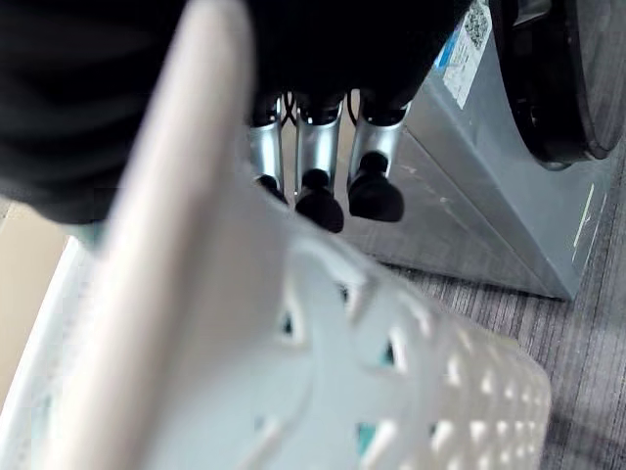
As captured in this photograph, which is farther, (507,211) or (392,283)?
(507,211)

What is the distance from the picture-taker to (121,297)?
0.195 ft

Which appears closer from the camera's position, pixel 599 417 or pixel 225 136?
pixel 225 136

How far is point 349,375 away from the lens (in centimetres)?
8.0

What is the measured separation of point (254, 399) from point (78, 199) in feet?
0.186

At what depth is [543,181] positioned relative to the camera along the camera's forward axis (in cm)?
33.3

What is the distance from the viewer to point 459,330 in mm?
111

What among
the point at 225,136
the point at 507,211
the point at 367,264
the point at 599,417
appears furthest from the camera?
the point at 599,417

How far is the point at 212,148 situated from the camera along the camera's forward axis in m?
0.064

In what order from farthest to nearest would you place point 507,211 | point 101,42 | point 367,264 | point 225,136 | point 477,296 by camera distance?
point 477,296, point 507,211, point 367,264, point 225,136, point 101,42

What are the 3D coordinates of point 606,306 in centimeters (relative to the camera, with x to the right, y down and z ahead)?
(48.8, 8.8, 49.5)

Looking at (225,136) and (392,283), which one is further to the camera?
(392,283)

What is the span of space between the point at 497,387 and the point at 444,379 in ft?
0.148

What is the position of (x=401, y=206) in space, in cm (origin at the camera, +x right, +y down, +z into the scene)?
(3.5, -1.7, 11.1)

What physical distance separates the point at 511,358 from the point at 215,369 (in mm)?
139

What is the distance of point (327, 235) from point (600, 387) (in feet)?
2.081

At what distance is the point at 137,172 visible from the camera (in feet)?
0.199

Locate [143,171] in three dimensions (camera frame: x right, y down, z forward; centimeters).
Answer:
(-3.2, -1.6, 6.1)

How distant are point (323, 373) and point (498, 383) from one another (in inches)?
3.68

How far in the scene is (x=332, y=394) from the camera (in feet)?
0.253

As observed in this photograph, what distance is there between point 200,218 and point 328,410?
55 millimetres

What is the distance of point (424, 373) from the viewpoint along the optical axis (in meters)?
0.093

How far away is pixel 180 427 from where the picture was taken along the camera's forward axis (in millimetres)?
59
